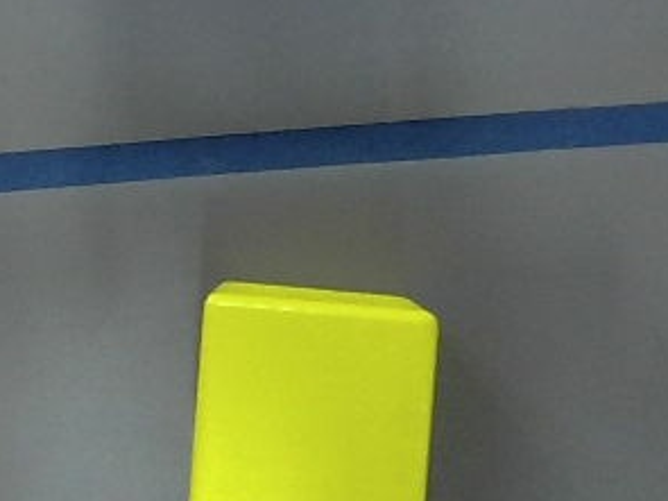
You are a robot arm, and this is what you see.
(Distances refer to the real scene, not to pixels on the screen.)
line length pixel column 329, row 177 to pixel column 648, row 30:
8.9 centimeters
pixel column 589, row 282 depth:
27.8 centimeters
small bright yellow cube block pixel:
column 315, row 409
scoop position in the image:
can't see any scoop
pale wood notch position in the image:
not in view
